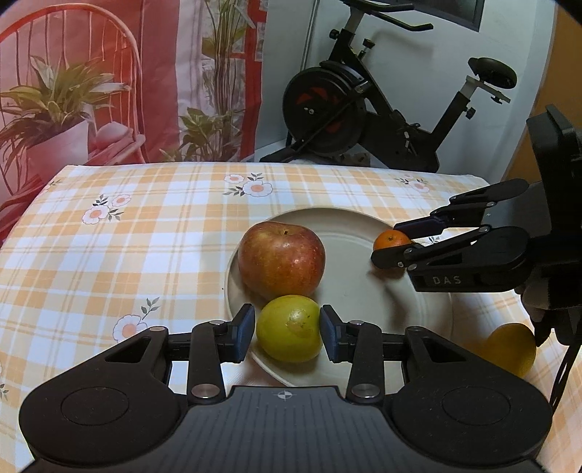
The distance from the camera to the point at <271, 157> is 1.400 meters.
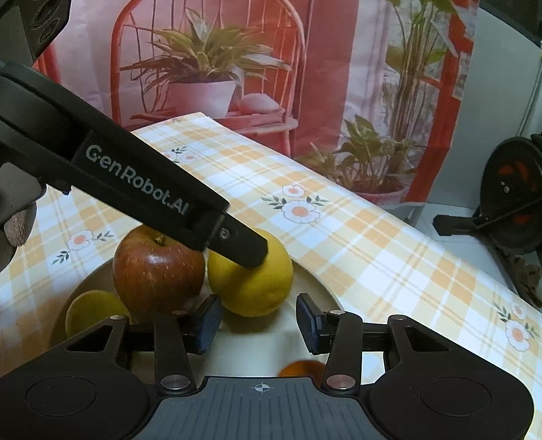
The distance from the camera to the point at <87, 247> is 0.233 meters.
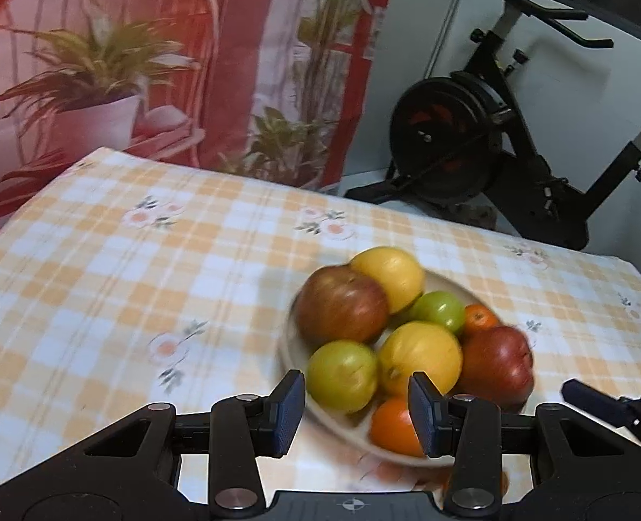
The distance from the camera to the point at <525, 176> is 1.185 meters.
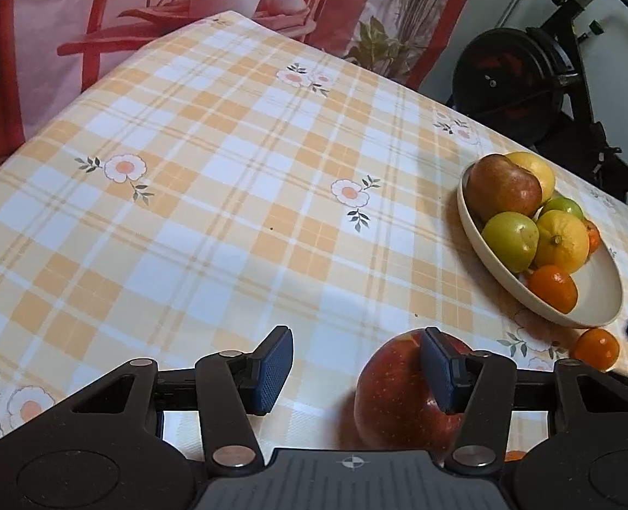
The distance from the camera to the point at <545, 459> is 0.053 meters.
